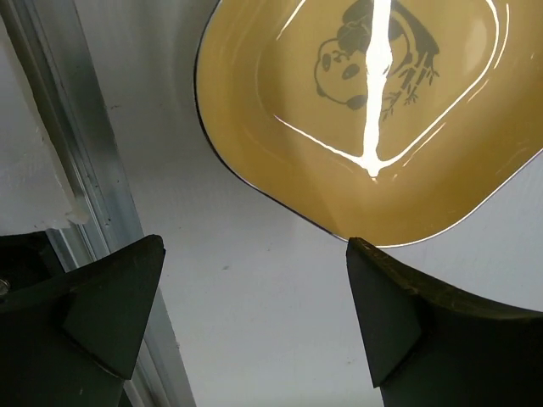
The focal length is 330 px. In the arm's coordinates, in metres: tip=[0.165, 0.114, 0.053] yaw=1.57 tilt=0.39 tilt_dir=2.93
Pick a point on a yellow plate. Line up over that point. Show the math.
Yellow plate: at (387, 165)
Spot straight below the gripper: (249, 197)
Gap right in the picture ≈ 0.074 m
Gap up in the picture ≈ 0.019 m
Picture right, in the arm's axes = (cos(yaw), sin(yaw)) = (cos(1.57), sin(1.57)) = (0.001, 1.000)
Picture up, in the arm's axes = (-sin(yaw), cos(yaw)) = (-1.000, 0.001)
Move = gap right × picture right + gap up × picture up = 0.074 × (0.001, 1.000) + 0.019 × (-1.000, 0.001) = (-0.019, 0.074) m
Target = tip + move = (0.165, 0.114) + (-0.019, 0.074) = (0.146, 0.188) m
Length of the move = √((-0.019)² + 0.074²) = 0.076 m
Already lined up (within 0.02 m)? 0.076 ≥ 0.02, so no
